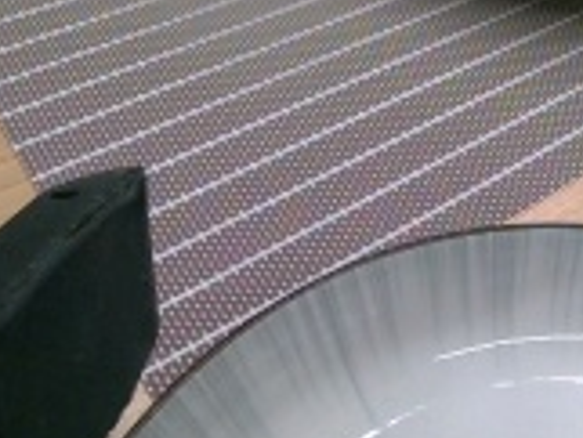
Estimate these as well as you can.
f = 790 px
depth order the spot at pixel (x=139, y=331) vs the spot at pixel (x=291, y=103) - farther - the spot at pixel (x=291, y=103)
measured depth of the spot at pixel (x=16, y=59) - 23.5 cm
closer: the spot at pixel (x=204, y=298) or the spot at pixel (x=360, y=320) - the spot at pixel (x=360, y=320)
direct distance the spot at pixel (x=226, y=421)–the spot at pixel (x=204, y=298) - 5.5 cm
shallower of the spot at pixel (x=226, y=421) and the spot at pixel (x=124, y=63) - the spot at pixel (x=226, y=421)
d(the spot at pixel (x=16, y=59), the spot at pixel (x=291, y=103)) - 8.1 cm
